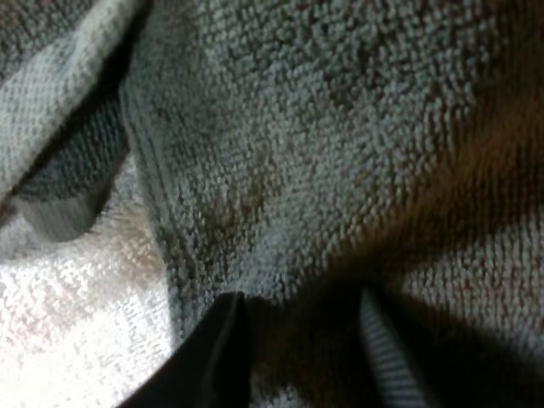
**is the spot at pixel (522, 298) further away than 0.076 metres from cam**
yes

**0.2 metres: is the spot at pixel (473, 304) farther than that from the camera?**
no

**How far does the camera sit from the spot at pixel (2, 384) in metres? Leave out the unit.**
0.160

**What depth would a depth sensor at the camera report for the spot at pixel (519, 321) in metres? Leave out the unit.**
0.141

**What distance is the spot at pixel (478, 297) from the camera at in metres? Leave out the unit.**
0.142

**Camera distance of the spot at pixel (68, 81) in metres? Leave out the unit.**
0.151

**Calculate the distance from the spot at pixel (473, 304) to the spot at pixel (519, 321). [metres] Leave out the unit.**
0.013

